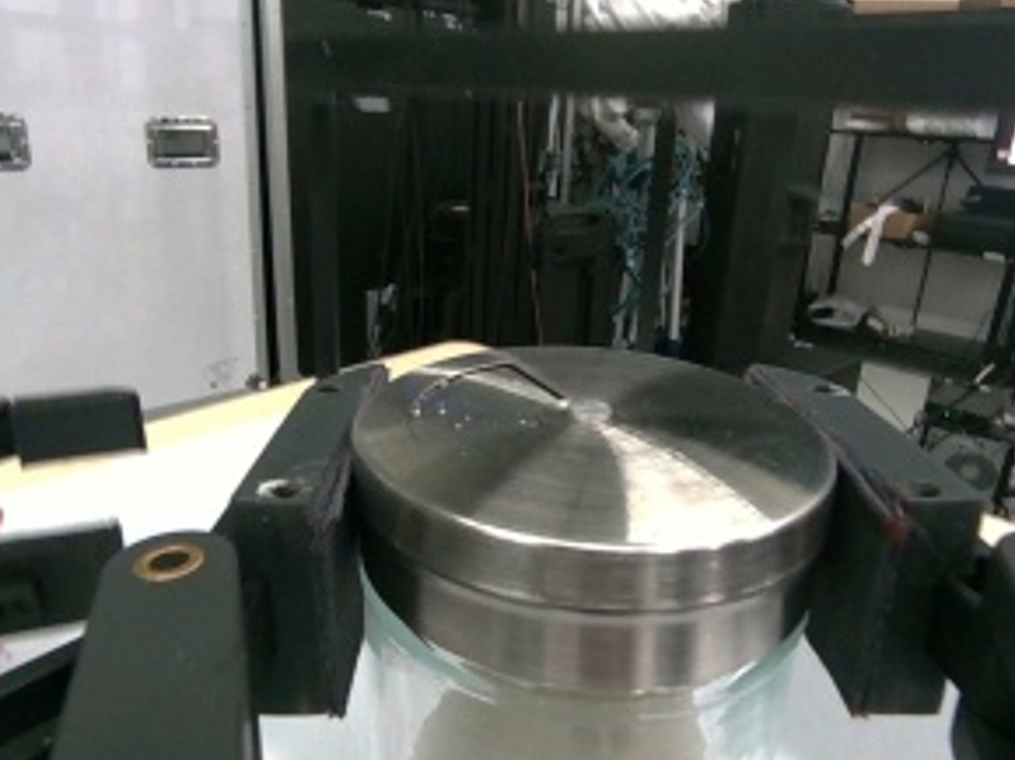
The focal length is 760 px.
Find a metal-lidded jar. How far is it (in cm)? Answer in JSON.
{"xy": [593, 488], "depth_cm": 7.3}
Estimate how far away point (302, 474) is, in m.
0.07
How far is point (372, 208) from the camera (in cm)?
200.2
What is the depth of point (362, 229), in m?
2.00
